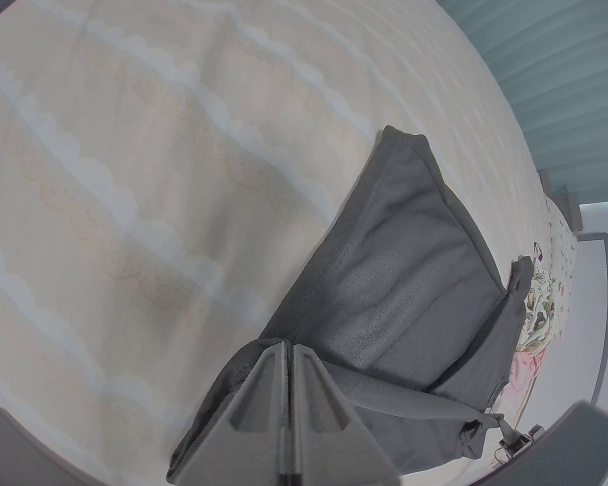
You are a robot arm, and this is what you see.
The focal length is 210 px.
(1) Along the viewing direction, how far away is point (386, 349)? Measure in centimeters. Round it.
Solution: about 15 cm
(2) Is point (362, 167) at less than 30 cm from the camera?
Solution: yes
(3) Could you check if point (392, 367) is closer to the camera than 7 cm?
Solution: no
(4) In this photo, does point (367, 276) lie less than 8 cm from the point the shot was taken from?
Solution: no
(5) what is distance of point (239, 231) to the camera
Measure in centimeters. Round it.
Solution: about 11 cm
